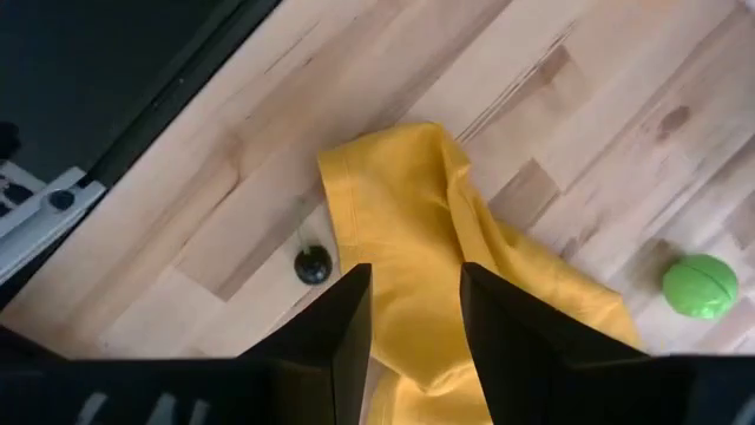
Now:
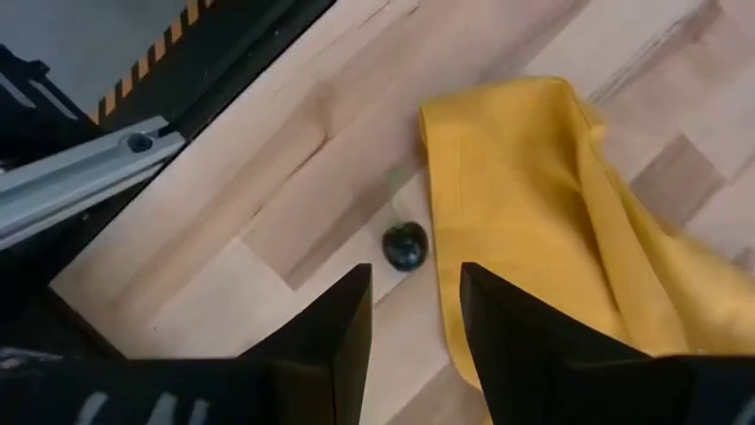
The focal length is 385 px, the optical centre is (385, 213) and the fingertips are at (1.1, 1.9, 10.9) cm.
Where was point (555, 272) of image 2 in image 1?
[431, 275]
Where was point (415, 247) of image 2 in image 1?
[322, 267]
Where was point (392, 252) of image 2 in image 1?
[302, 272]
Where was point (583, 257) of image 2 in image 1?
[451, 266]
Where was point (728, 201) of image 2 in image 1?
[562, 206]
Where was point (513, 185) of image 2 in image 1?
[398, 214]
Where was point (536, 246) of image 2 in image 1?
[416, 259]
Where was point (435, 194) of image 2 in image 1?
[336, 224]
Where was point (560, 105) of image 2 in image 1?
[435, 147]
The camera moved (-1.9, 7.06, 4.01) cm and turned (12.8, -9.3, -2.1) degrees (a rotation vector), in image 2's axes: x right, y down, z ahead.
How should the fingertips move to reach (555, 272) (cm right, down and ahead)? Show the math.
In image 1: (431, 275)
Lens distortion: small
With the camera's turn undone = (431, 275) rotated by (-12.8, 9.3, 2.1) degrees = (498, 375)
Shift in y = 375 - 272 = 103 px
Pixels from centre = 375 - 213 = 162 px
Depth = (focal length × move down - pixels from centre × move ahead) / shift = (385 × 7.06 - 162 × 4.01) / 103 = (2718.1 - 649.62) / 103 = 2068.48 / 103 = 20.1 cm
Right of the camera = (x - centre x) × depth / focal length = (555 - 385) × 20.1 / 385 = 8.9 cm
Down from the camera = (y - centre y) × depth / focal length = (272 - 213) × 20.1 / 385 = 3.1 cm
Offset = (right, down, depth) - fingertips = (8.9, 3.1, 20.1) - (1.1, 1.9, 10.9) = (7.8, 1.2, 9.2) cm
Between the fingers? no
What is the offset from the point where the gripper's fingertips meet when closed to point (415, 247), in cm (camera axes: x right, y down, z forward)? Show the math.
In image 1: (322, 267)
Lens distortion: small
With the camera's turn undone = (322, 267) rotated by (-12.8, 9.3, 2.1) degrees = (380, 356)
Shift in y = 356 - 247 = 109 px
Pixels from centre = 356 - 213 = 143 px
Depth = (focal length × move down - pixels from centre × move ahead) / shift = (385 × 7.06 - 143 × 4.01) / 109 = (2718.1 - 573.43) / 109 = 2144.67 / 109 = 19.7 cm
Right of the camera = (x - centre x) × depth / focal length = (415 - 385) × 19.7 / 385 = 1.5 cm
Down from the camera = (y - centre y) × depth / focal length = (247 - 213) × 19.7 / 385 = 1.7 cm
Offset = (right, down, depth) - fingertips = (1.5, 1.7, 19.7) - (1.1, 1.9, 10.9) = (0.4, -0.2, 8.8) cm
Between the fingers? no
